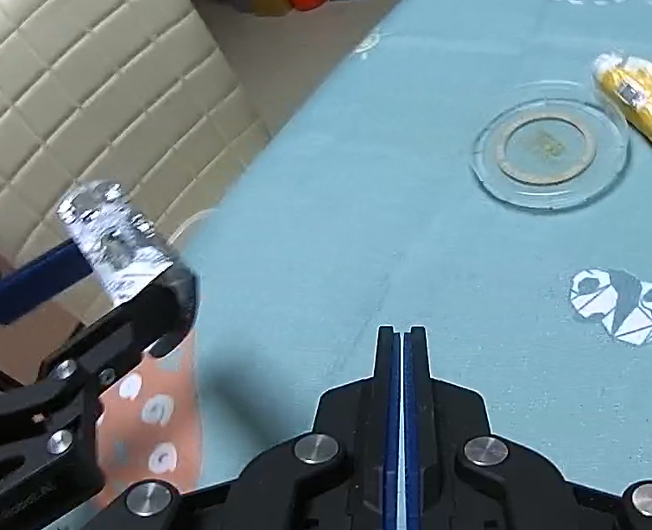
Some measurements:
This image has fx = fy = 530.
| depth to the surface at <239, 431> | 24.2cm |
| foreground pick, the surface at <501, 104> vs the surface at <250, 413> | The surface at <250, 413> |
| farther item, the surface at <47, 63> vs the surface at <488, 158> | The surface at <47, 63> |
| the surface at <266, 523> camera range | 6.8cm |
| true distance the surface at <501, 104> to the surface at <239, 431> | 23.4cm |
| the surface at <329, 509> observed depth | 7.5cm |
